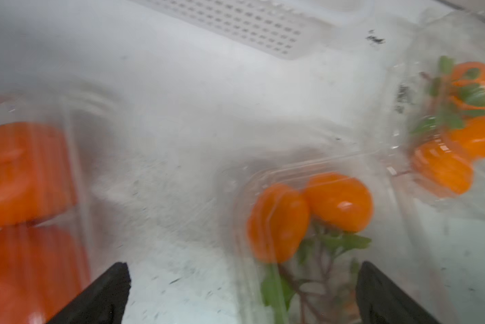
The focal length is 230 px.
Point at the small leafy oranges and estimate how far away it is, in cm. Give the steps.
Position in the image: (337, 201)
Endpoints: (328, 223), (349, 177)
Size in the image = √((349 − 328)² + (223 − 177)²) = 51 px
True size ≈ 4.2 cm
Distance from the camera = focal length × true size ÷ size in the image = 230 × 4.2 ÷ 51 = 18.9 cm
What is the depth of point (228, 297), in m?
0.207
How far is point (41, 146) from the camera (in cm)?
15.8
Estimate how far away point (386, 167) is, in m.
0.280
